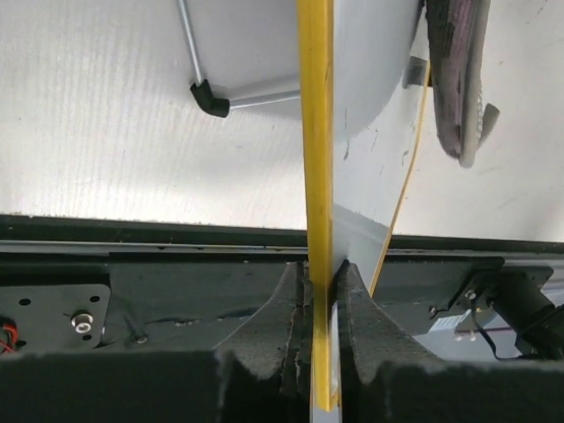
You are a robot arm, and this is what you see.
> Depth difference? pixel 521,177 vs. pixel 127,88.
By about 0.187 meters.
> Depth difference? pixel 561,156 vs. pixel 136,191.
By about 0.152 meters.
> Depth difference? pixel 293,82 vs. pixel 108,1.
By about 0.059 meters.
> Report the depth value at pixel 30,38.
0.215 meters from the camera.
